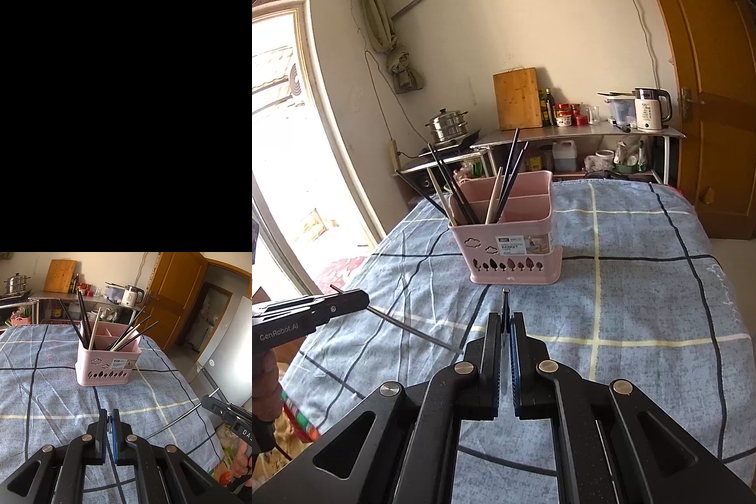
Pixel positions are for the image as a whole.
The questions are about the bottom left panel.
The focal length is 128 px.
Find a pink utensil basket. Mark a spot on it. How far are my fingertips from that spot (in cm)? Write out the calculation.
Where the fingertips would meet: pixel (109, 412), depth ≈ 13.1 cm
Pink utensil basket: pixel (108, 364), depth ≈ 30.3 cm
Forward = object depth - fingertip depth = 30.3 - 13.1 = 17.2 cm
Right of the fingertips ≈ -0.3 cm
Down from the fingertips ≈ -7.2 cm
Straight-line distance = √(forward² + right² + down²) = √(17.2² + (-0.3)² + (-7.2)²) = 18.6 cm
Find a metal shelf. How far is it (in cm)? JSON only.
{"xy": [74, 297], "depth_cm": 105.3}
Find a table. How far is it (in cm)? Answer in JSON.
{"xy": [8, 400], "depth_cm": 22.8}
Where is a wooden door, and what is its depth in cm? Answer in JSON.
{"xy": [171, 303], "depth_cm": 129.6}
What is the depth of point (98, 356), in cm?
27.4
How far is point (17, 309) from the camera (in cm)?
91.2
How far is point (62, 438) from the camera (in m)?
0.217
